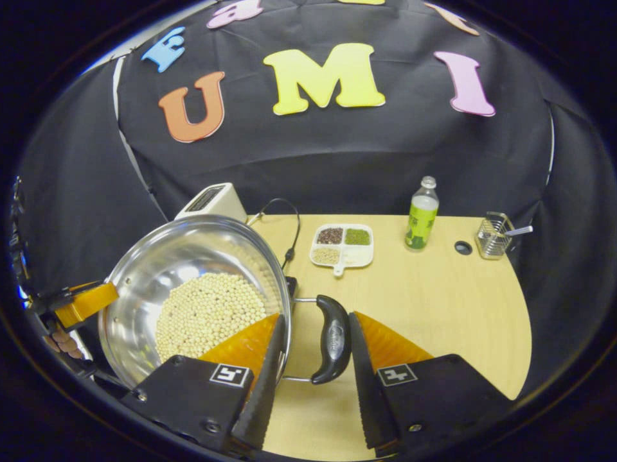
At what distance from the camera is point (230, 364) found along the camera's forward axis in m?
0.073

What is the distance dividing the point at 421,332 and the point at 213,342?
14.01 inches

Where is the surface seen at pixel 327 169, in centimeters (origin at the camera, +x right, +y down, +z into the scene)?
(6.3, -23.6, 66.4)

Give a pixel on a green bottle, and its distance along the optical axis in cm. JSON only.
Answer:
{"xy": [422, 215], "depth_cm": 40.0}

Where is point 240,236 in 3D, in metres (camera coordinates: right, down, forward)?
(-0.074, 0.006, 0.216)

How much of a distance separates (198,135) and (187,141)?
57 mm

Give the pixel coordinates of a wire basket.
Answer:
(495, 236)

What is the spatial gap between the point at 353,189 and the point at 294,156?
0.783 ft

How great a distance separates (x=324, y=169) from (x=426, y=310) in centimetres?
56.3

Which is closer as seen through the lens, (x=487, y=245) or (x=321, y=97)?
(x=487, y=245)

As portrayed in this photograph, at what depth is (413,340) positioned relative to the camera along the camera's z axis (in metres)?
0.298

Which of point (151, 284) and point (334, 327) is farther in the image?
point (151, 284)

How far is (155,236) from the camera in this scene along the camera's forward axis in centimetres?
22.5

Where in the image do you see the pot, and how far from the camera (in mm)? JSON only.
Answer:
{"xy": [183, 263], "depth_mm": 244}

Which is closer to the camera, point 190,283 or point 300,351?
point 190,283

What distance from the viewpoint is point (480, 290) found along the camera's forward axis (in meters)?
0.332

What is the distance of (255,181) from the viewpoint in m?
0.734

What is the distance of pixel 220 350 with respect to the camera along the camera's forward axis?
0.085 metres

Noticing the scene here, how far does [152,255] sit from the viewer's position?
0.225 metres

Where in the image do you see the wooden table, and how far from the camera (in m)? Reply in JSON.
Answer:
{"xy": [447, 308], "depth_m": 0.331}

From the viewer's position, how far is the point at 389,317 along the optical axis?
0.352 meters
